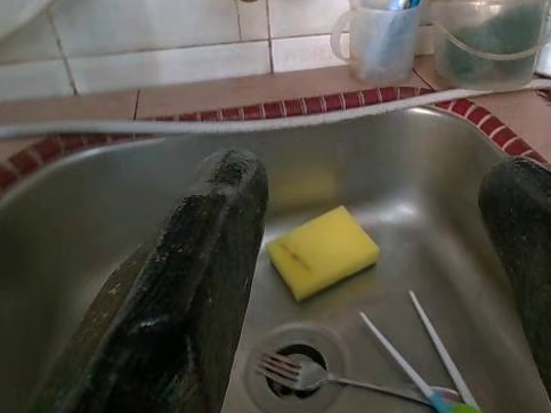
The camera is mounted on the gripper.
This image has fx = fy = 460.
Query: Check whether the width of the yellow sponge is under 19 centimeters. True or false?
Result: true
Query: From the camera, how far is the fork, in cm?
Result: 38 centimeters
